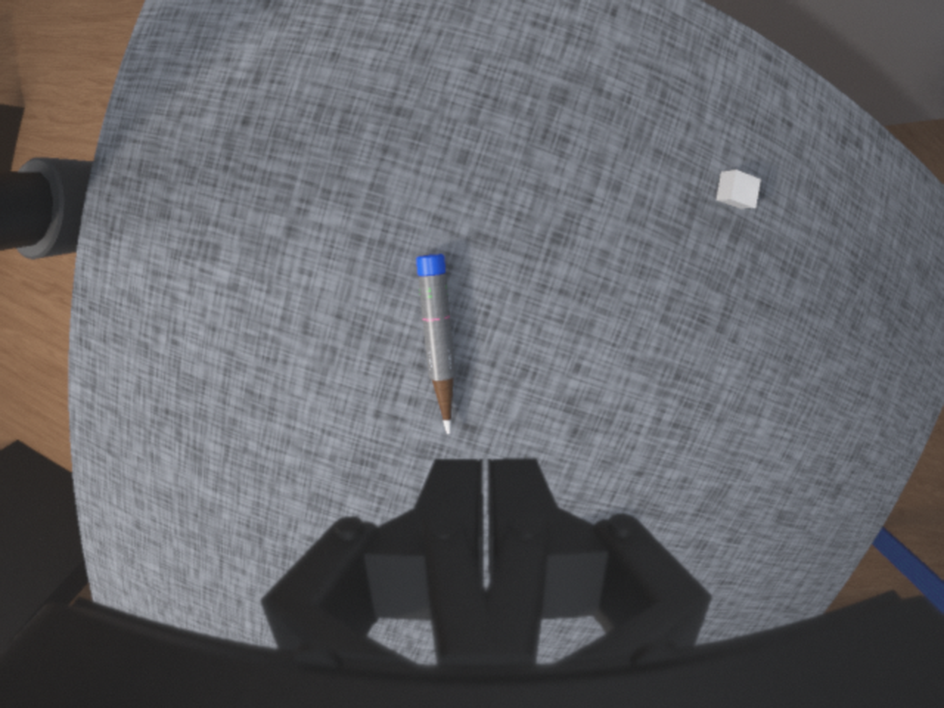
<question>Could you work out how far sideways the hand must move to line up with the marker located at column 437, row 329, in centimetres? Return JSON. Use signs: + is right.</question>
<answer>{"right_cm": -3.0}</answer>
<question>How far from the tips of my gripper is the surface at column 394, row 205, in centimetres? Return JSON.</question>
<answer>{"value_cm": 24.8}</answer>
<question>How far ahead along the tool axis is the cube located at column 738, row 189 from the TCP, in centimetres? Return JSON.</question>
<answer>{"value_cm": 21.7}</answer>
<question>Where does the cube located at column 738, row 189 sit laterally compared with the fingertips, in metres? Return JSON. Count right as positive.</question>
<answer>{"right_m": 0.176}</answer>
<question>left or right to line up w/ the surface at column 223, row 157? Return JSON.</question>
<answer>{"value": "left"}</answer>
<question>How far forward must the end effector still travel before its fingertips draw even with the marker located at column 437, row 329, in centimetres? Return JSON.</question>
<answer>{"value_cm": 21.4}</answer>
